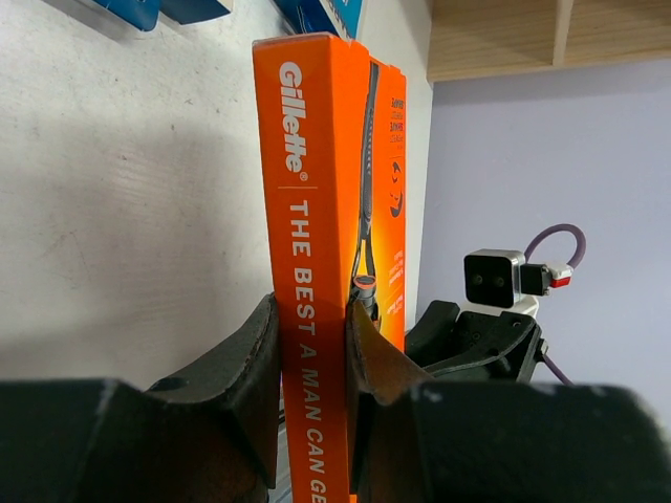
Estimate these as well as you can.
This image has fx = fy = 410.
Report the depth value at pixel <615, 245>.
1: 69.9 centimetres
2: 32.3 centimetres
1
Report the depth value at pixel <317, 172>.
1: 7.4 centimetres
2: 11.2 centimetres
2
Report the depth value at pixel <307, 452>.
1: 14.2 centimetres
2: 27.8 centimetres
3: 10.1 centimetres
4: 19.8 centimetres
1
